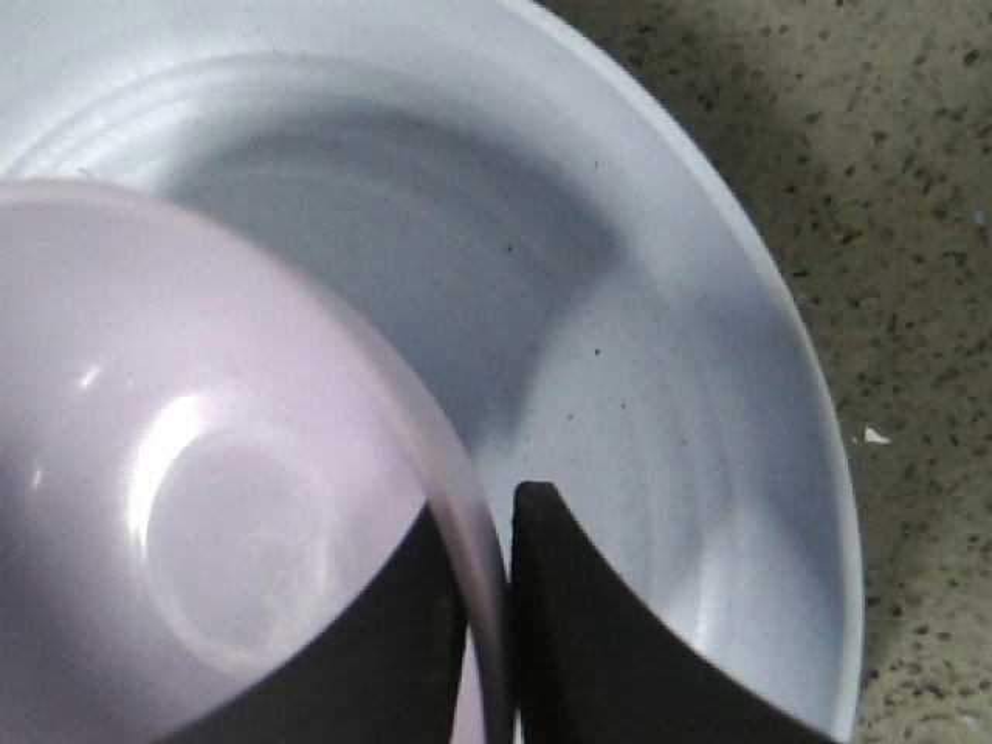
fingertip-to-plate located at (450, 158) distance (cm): 7.0
